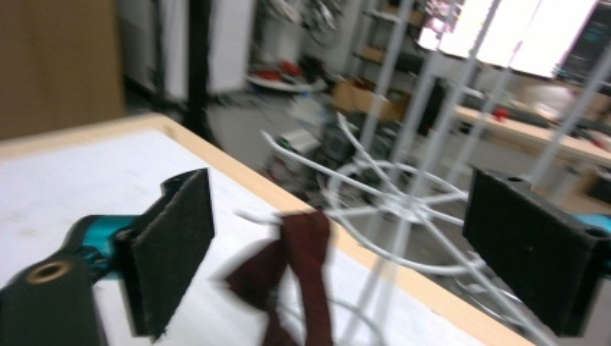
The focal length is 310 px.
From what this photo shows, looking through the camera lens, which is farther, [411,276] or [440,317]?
[411,276]

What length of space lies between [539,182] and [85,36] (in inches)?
93.93

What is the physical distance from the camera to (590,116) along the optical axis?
1.458 metres

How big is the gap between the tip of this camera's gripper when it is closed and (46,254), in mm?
383

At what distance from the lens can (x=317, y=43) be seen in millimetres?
3379

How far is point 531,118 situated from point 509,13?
447mm

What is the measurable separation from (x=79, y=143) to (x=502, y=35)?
5.149 feet

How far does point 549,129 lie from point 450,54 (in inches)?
20.84

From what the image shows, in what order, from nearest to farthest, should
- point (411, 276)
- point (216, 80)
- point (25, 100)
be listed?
1. point (411, 276)
2. point (25, 100)
3. point (216, 80)

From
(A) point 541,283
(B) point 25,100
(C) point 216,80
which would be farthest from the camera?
(C) point 216,80

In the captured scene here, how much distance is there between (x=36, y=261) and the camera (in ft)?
1.095

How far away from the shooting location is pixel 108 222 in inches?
2.74

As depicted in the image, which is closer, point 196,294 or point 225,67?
point 196,294

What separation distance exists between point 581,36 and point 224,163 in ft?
5.023

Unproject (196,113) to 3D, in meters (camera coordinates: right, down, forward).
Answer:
(-0.489, -0.273, 1.409)

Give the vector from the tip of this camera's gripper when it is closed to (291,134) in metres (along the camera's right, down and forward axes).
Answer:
(-0.090, -0.247, 1.817)

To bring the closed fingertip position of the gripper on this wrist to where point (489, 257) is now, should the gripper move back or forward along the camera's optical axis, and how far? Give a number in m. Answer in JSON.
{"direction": "back", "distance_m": 0.023}

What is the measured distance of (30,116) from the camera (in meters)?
1.500

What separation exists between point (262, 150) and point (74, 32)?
1.147m

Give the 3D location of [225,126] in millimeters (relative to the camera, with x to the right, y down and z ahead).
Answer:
(-572, -341, 2252)

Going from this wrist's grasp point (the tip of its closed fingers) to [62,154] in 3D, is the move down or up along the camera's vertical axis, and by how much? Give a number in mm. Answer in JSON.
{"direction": "up", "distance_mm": 38}

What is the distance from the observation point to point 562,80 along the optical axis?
1.347m

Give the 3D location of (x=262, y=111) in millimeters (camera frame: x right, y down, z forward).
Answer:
(-351, -517, 2618)

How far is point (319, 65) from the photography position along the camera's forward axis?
3269 mm

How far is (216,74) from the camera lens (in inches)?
94.48

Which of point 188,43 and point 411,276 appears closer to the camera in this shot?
point 411,276

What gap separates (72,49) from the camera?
1537mm
